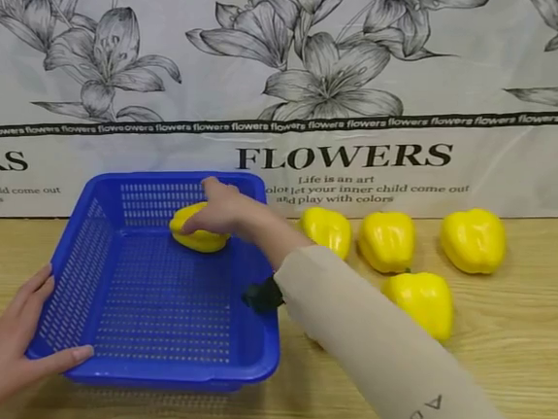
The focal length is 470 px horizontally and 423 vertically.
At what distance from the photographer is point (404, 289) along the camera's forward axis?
23.91 inches

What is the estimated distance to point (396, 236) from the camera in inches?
26.57

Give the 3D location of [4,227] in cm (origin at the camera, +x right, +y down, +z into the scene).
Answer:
(-45.7, 3.8, 72.3)

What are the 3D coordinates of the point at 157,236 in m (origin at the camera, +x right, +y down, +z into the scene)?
(-0.188, 0.047, 0.717)

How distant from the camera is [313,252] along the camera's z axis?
0.440m

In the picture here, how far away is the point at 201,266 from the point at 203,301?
6.2 cm

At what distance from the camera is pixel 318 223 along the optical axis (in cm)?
67.7

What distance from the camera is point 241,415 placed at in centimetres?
53.6

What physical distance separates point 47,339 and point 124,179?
0.288 m

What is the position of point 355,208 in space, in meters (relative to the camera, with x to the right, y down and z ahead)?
(0.115, -0.004, 0.776)

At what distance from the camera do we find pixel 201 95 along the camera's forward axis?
610mm

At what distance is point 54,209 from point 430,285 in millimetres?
558

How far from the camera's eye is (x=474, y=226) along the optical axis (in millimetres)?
694

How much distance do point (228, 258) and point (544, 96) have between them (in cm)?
46.6

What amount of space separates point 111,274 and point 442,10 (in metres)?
0.566

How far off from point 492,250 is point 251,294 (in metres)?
0.355

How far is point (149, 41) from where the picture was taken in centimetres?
55.0

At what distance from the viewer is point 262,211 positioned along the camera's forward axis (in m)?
0.482
